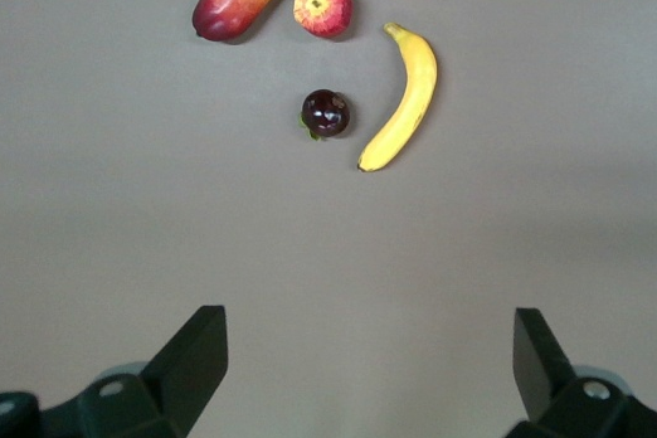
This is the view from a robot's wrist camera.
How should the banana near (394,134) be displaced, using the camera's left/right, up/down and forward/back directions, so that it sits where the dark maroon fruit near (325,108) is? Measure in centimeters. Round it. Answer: 8 centimetres to the left, 3 centimetres up, 1 centimetre back
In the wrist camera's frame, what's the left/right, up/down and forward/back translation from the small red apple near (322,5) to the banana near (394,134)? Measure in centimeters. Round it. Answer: 8 centimetres to the right, 15 centimetres down, 4 centimetres forward
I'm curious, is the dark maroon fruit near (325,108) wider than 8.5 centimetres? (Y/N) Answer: N
